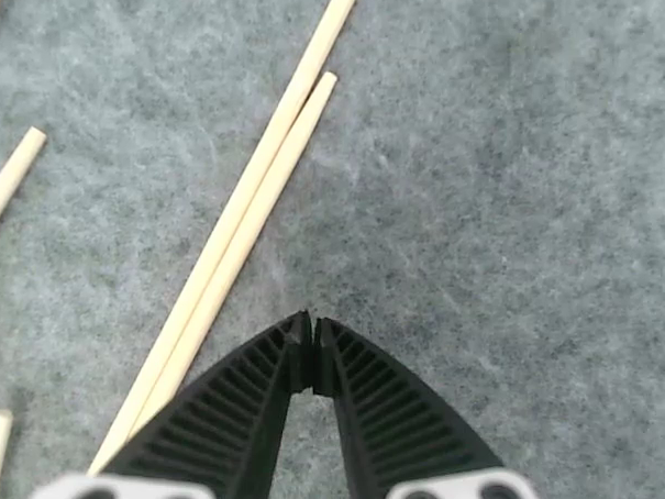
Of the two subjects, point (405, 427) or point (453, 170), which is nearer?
point (405, 427)

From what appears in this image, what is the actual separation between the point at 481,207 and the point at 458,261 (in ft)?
0.051

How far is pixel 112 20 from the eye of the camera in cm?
14.1

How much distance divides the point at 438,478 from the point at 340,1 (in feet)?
0.389

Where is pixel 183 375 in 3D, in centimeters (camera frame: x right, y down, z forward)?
(-4.1, 3.5, 13.9)

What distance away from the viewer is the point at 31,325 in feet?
0.469

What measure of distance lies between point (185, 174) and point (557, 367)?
0.371ft

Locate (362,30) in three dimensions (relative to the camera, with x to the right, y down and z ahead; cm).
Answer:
(0.8, -6.0, 13.6)

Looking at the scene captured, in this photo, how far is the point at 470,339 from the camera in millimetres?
134

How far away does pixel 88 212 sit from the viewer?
14.2 centimetres

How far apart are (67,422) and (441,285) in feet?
0.365

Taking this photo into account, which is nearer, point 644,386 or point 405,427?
point 405,427

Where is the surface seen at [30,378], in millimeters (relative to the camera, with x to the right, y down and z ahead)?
(-86, 37, 143)

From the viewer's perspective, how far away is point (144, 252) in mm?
141

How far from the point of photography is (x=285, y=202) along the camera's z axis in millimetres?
137

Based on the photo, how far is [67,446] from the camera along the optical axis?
0.142 meters

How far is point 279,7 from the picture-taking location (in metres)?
0.137

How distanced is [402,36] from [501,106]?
3.3 cm

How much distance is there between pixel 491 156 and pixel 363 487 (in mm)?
90

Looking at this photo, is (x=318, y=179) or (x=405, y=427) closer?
(x=405, y=427)

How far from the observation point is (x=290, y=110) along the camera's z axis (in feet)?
0.445
